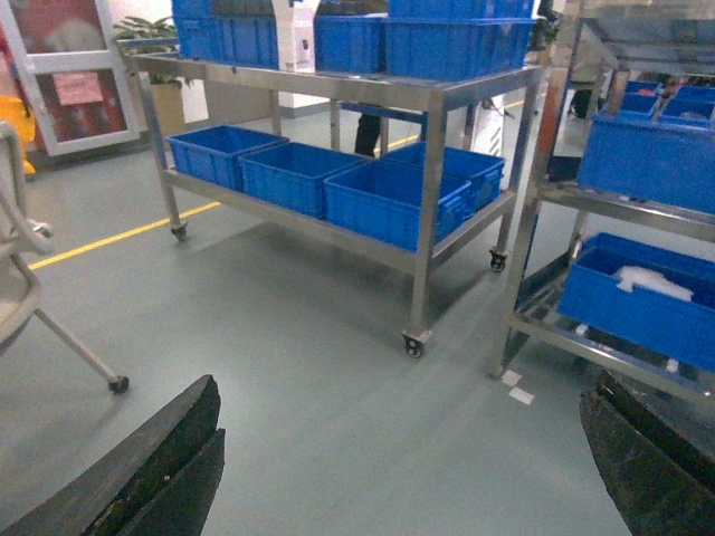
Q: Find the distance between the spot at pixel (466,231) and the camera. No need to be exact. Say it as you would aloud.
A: one hundred sixty-two centimetres
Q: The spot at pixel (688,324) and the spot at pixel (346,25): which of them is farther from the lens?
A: the spot at pixel (346,25)
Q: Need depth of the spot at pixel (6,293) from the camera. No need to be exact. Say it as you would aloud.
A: one hundred six centimetres
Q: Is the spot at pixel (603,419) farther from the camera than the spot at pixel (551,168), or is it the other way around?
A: the spot at pixel (551,168)
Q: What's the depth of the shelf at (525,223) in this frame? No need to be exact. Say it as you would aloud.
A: one hundred twenty-three centimetres
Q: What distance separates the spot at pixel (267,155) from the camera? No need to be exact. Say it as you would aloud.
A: two hundred centimetres
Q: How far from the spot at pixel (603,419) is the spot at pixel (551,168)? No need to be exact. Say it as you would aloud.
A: one hundred twenty-four centimetres
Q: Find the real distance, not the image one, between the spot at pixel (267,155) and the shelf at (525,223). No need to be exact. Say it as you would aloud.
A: one hundred twenty-three centimetres
